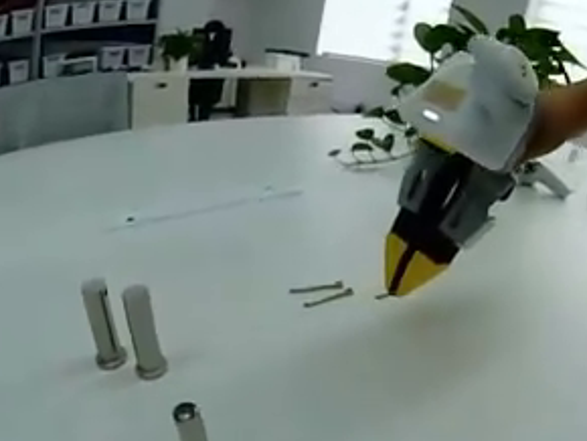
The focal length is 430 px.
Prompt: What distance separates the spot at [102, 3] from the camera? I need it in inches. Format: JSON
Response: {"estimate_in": 163.1}

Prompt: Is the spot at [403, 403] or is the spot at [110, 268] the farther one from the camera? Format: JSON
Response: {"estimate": "spot at [110, 268]"}

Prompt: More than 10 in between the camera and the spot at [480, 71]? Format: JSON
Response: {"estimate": false}

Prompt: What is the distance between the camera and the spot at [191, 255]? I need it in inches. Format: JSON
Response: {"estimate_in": 17.9}

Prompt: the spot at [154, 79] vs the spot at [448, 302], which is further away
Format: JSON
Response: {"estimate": "spot at [154, 79]"}

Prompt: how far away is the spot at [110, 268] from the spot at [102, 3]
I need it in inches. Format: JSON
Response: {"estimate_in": 196.3}

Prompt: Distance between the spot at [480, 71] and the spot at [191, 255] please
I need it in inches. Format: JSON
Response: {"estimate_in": 13.4}

